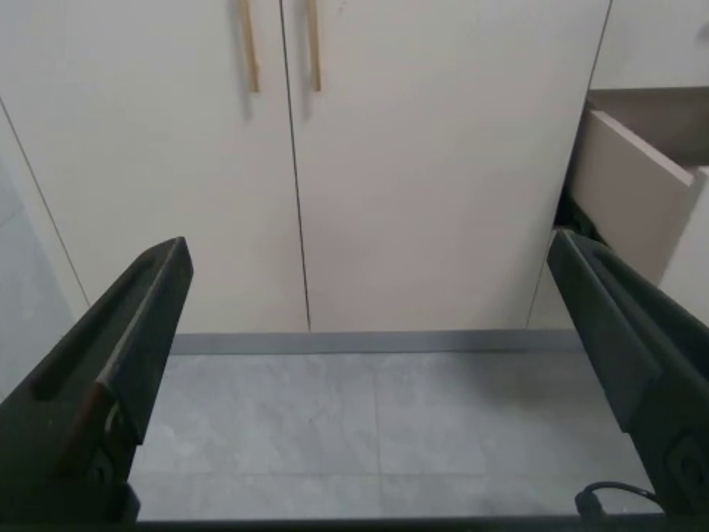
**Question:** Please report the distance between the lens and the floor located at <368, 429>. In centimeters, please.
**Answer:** 90.4

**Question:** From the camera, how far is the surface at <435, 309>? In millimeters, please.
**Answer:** 932

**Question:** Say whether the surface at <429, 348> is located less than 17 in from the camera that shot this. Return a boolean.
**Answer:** false

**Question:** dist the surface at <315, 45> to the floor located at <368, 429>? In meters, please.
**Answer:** 0.664

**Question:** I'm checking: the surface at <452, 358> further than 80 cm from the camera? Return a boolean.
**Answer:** true

